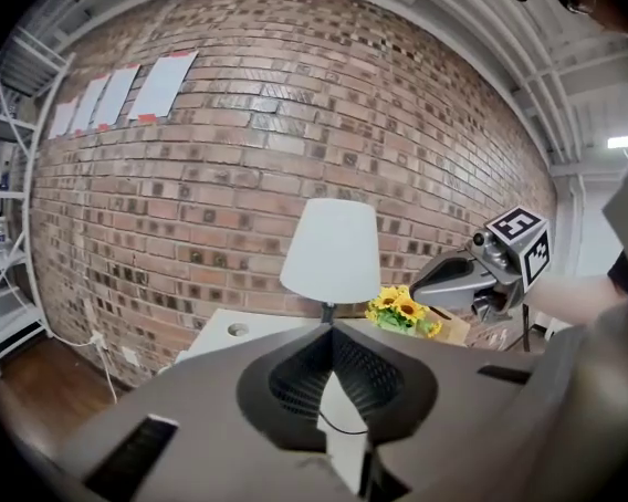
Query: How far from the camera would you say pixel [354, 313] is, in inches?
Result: 22.5 in from the camera.
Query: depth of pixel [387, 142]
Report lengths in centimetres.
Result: Around 47.5 cm.
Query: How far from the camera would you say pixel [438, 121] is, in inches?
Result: The camera is 18.9 in from pixel [438, 121].
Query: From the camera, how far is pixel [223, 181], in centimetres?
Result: Approximately 43.4 cm.
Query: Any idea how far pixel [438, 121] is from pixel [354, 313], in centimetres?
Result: Somewhere around 87.2 cm.
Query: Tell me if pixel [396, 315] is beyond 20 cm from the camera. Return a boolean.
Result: true
